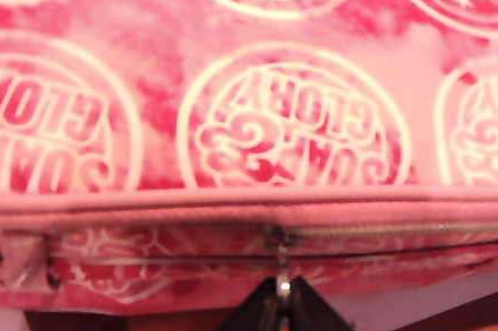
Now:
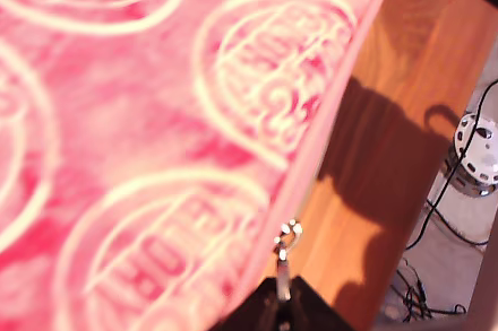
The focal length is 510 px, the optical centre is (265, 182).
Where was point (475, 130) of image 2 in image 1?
out of view
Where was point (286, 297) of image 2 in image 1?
on the gripper
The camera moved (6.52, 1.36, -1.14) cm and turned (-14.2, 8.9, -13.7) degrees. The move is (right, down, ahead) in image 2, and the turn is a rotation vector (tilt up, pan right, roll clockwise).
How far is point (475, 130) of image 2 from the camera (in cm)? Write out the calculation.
Same point in image 1: out of view, so can't triangulate
Depth by eye ≈ 144.3 cm
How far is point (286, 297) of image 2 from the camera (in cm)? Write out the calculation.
Same point in image 1: it moves with the camera, so can't triangulate
Depth by eye ≈ 12.0 cm
